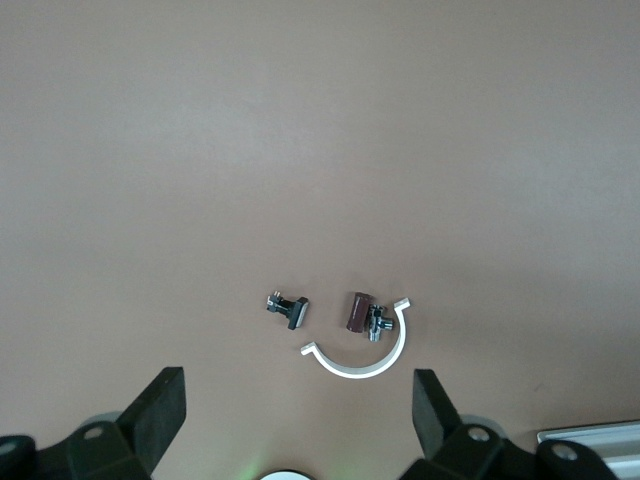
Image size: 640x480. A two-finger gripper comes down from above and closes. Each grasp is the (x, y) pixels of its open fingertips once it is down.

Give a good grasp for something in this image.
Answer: [[285, 329], [289, 294]]

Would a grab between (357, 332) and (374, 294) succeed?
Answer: Yes

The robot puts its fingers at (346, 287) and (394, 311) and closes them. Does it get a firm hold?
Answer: No

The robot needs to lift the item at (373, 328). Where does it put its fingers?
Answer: [[356, 335], [380, 299]]

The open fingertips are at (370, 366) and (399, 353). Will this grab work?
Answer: No

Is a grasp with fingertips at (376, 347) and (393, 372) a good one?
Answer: Yes

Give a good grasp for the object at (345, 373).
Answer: [[367, 353], [384, 378]]

